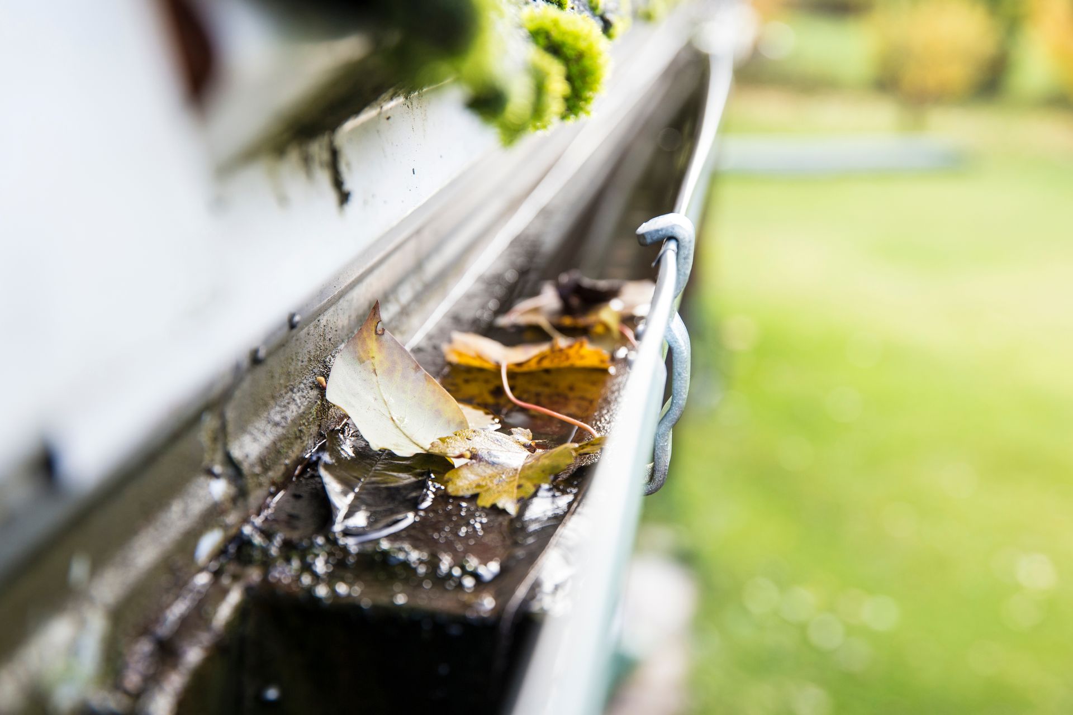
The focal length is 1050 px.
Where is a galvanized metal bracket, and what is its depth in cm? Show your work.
Position in the image: (674, 335)
Opposite edges: (655, 492), (674, 213)
Apparent span = sqrt((674 - 655)^2 + (492 - 213)^2) = 280 px
Real span ≈ 8.0 cm
Distance = focal length * real span / apparent span = 1050 * 8.0 / 280 = 30.0 cm
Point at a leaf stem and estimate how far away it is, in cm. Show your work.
Position in the image: (539, 408)
Opposite edges: (499, 374), (598, 437)
Apparent span = sqrt((598 - 499)^2 + (437 - 374)^2) = 117 px
Real span ≈ 4.0 cm
Distance = focal length * real span / apparent span = 1050 * 4.0 / 117 = 35.9 cm
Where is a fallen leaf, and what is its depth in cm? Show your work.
Position in the image: (502, 464)
Opposite edges: (440, 477), (601, 445)
Apparent span = sqrt((601 - 440)^2 + (477 - 445)^2) = 164 px
Real span ≈ 4.8 cm
Distance = focal length * real span / apparent span = 1050 * 4.8 / 164 = 30.7 cm
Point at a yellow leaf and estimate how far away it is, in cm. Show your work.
Position in the image: (523, 354)
Opposite edges: (443, 349), (608, 358)
Apparent span = sqrt((608 - 443)^2 + (358 - 349)^2) = 165 px
Real span ≈ 5.9 cm
Distance = focal length * real span / apparent span = 1050 * 5.9 / 165 = 37.5 cm
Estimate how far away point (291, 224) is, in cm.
27.0
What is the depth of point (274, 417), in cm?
29.8
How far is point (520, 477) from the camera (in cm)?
30.6
